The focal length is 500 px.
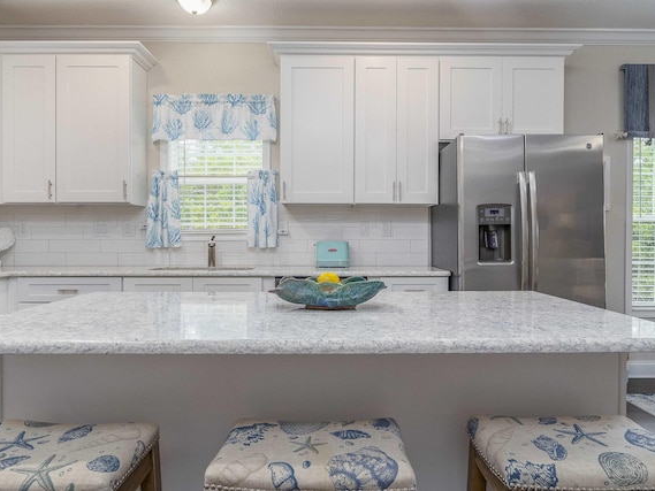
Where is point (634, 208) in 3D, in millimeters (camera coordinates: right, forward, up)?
(2441, 3935, 293)

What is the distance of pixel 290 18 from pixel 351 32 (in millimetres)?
485

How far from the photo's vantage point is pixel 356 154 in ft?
11.4

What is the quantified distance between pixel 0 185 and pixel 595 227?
3.99m

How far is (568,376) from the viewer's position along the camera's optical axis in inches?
54.6

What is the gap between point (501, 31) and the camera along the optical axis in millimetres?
3817

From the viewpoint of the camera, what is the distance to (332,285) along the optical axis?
4.78ft

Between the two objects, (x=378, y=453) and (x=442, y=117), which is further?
(x=442, y=117)

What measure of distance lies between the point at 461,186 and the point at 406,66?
3.31 ft

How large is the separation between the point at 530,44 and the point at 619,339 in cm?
304

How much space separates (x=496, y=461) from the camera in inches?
42.1

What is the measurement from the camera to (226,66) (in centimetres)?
383

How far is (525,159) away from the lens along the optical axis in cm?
310

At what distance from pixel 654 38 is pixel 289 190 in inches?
121

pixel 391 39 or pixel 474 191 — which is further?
pixel 391 39

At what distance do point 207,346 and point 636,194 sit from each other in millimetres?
4009

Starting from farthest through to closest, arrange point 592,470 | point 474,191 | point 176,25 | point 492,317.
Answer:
point 176,25, point 474,191, point 492,317, point 592,470

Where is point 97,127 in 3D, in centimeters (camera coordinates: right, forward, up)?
(-161, 346, 83)

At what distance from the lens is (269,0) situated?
3.34m

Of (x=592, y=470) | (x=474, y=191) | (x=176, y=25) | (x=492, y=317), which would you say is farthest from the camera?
(x=176, y=25)

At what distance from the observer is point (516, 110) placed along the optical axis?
349cm

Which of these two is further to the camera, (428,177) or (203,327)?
(428,177)

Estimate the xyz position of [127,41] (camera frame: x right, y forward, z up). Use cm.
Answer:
(-139, 344, 141)
